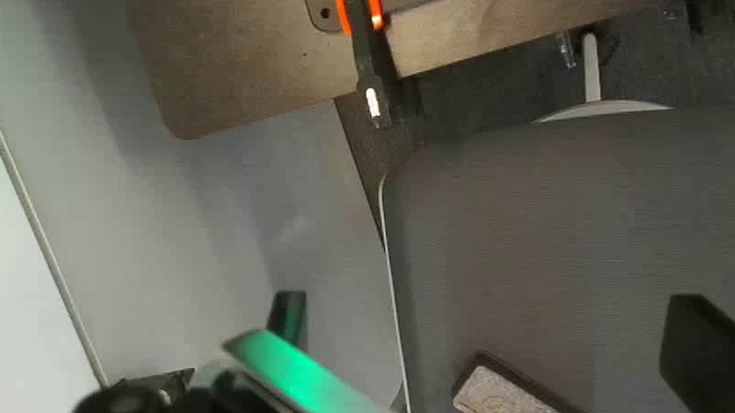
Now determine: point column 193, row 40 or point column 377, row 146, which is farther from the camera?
Point column 377, row 146.

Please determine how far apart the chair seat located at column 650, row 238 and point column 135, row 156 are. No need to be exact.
Approximately 496 mm.

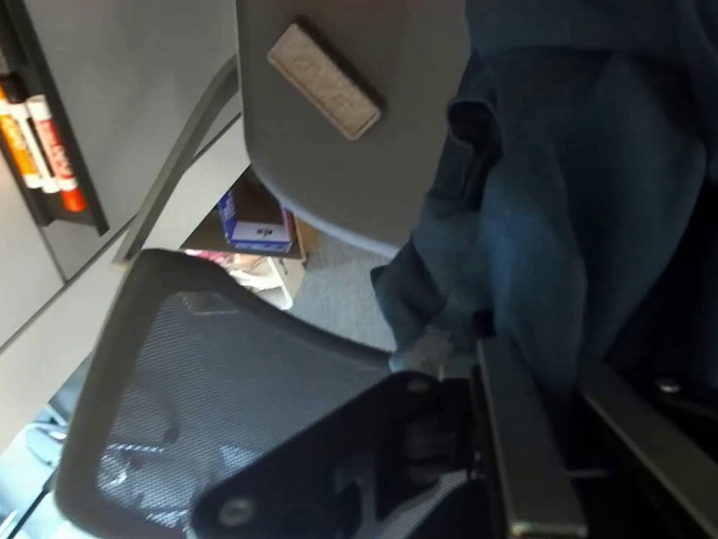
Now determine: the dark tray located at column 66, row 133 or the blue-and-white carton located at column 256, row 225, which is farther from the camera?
The blue-and-white carton.

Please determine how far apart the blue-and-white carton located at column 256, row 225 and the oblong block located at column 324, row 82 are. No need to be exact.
Approximately 977 mm.

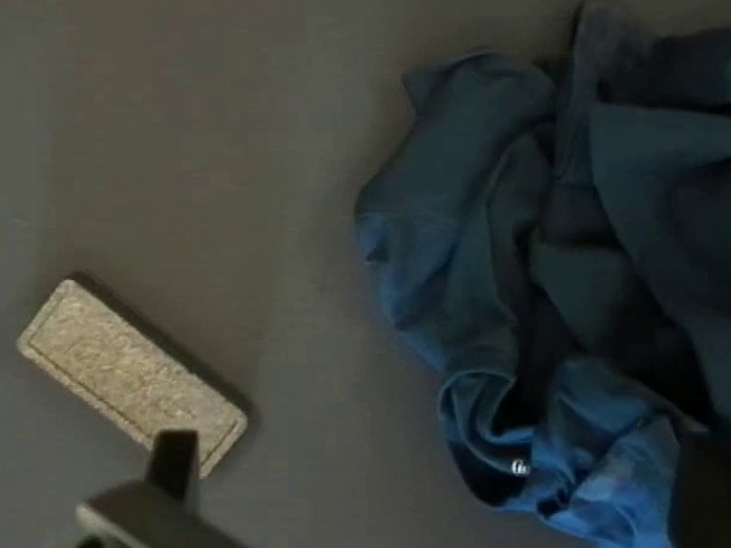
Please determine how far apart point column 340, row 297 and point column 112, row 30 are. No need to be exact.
Approximately 190 mm.

